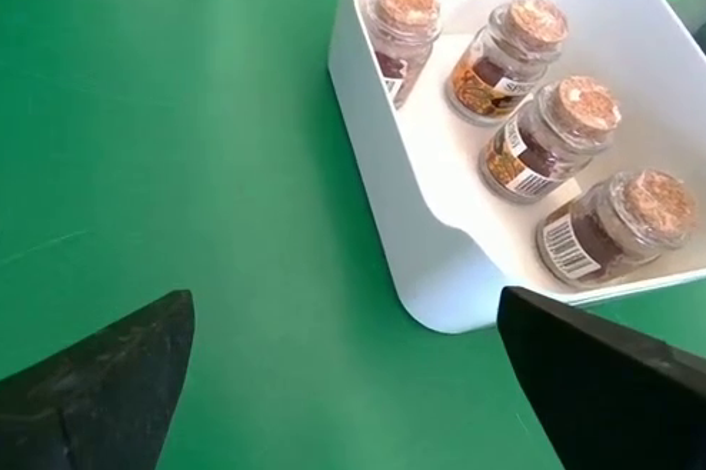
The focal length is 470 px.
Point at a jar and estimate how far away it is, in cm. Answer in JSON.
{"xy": [620, 226], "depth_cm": 19.1}
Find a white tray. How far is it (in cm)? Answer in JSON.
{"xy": [455, 233], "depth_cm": 15.5}
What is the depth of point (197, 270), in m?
0.20
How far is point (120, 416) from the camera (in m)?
0.07
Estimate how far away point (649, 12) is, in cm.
20.9
